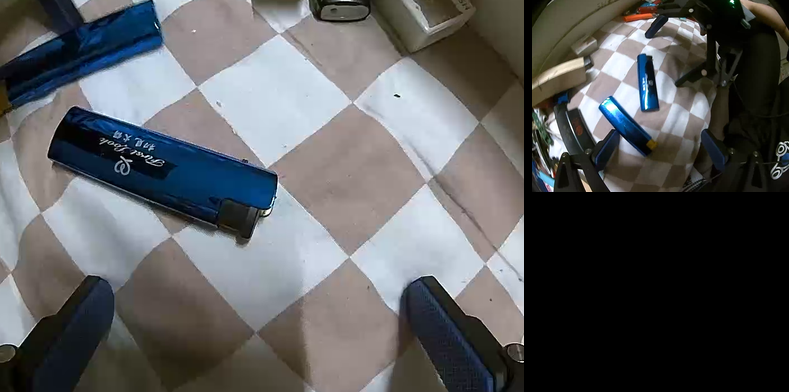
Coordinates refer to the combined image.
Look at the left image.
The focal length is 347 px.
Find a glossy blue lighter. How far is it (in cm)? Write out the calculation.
Position in the image: (163, 168)
Edge pixels: (151, 204), (175, 138)
Size in pixels = sqrt((175 - 151)^2 + (204 - 138)^2) = 70 px
Physical size ≈ 2.4 cm
Depth = focal length * physical size / size in pixels = 347 * 2.4 / 70 = 11.9 cm
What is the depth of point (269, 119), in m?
0.13
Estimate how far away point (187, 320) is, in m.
0.12
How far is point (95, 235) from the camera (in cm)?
12.2
